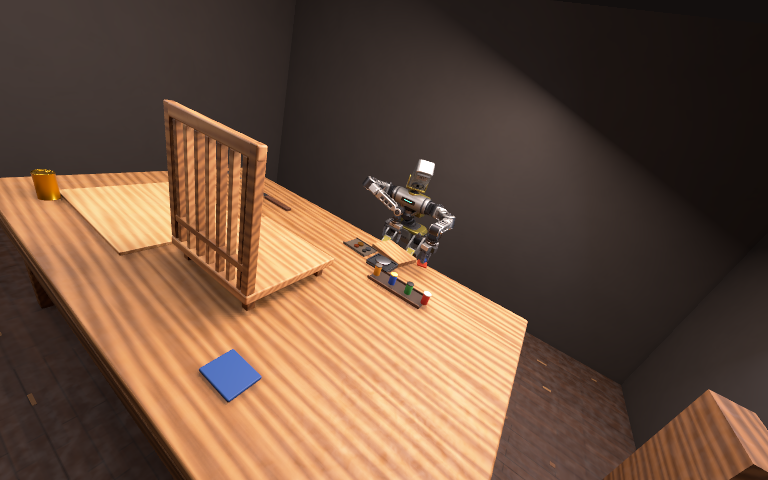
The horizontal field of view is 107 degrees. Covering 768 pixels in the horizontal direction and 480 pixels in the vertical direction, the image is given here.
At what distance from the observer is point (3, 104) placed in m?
1.98

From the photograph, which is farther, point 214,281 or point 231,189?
point 214,281

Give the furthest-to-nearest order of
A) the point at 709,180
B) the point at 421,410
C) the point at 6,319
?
1. the point at 709,180
2. the point at 6,319
3. the point at 421,410

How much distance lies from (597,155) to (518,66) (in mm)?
955

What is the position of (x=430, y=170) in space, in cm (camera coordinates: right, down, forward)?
(31.3, -46.8, 192.2)

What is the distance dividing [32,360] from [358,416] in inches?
71.82

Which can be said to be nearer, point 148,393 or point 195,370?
point 148,393

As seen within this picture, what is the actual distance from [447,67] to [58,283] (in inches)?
115.62

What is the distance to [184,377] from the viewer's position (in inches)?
32.66

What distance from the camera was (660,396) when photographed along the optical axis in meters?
2.01

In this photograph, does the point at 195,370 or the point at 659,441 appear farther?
the point at 659,441

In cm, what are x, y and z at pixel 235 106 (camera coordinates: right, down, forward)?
(-170.1, -152.9, 326.6)

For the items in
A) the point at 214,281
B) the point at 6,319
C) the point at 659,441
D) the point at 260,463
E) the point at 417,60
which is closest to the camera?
the point at 260,463

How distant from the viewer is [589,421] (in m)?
2.07

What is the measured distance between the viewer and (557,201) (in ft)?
7.97

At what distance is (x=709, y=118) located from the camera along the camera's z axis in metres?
1.87

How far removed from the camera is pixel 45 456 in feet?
3.84

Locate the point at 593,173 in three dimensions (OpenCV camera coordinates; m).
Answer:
(1.656, -0.526, 2.254)

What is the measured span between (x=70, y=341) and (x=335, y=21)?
11.559 feet

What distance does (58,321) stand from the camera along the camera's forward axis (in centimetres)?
167.3

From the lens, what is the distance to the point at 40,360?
147.0 centimetres

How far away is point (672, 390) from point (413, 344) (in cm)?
206.0

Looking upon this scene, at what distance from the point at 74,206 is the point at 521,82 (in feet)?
9.91
